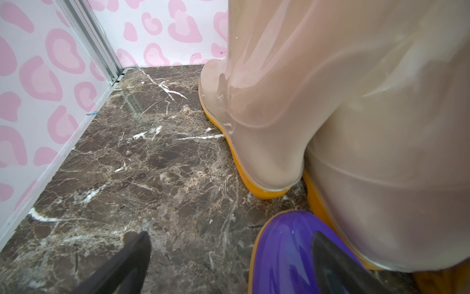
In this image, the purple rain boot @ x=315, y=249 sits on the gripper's right.
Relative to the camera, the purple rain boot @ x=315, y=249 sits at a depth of 9.0 centimetres.
